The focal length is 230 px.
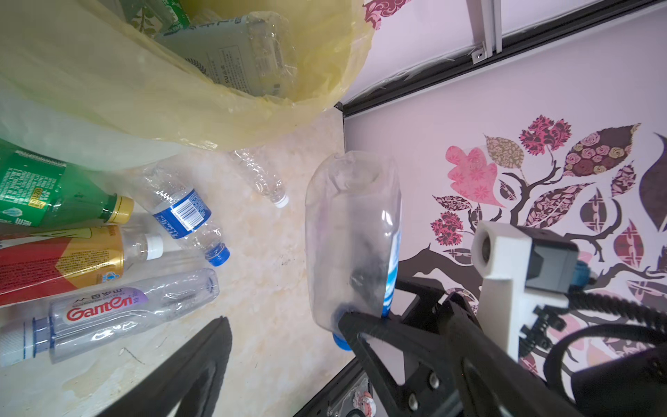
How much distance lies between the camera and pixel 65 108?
96mm

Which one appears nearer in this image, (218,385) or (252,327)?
(218,385)

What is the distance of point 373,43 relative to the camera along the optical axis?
0.575 meters

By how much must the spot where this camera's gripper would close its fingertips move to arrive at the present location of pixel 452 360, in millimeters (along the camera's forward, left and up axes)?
(2, -48, -12)

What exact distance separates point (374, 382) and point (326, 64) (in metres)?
0.229

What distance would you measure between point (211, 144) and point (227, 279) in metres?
0.325

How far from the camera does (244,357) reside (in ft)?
1.334

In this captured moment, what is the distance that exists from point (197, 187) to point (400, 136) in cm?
56.0

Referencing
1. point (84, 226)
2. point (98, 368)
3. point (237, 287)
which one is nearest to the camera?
point (84, 226)

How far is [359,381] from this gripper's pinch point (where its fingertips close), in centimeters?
73.1

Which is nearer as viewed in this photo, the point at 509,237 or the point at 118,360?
the point at 509,237

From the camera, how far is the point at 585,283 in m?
0.141

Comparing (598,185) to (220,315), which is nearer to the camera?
(220,315)

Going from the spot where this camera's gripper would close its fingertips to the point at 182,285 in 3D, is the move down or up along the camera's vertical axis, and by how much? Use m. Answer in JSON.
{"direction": "down", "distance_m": 0.057}

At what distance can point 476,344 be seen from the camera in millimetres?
81

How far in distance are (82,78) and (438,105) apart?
0.712 meters

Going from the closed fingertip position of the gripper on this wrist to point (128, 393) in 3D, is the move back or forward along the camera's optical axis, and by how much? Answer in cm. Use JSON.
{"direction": "back", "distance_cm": 3.5}

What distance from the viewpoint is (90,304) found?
0.769 ft

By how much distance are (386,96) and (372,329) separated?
703 mm

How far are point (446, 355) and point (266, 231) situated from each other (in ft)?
1.287

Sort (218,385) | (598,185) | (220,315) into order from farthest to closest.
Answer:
(598,185) → (220,315) → (218,385)

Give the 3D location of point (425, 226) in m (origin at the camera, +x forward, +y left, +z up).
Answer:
(0.658, -0.249, -0.073)

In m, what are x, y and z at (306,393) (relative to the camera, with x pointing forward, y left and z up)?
(0.514, 0.069, -0.402)

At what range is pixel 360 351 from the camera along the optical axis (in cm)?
16.0

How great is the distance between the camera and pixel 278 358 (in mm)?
464

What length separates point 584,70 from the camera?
0.489m

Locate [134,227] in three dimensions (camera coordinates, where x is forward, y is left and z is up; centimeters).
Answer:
(30.5, 26.6, -3.5)
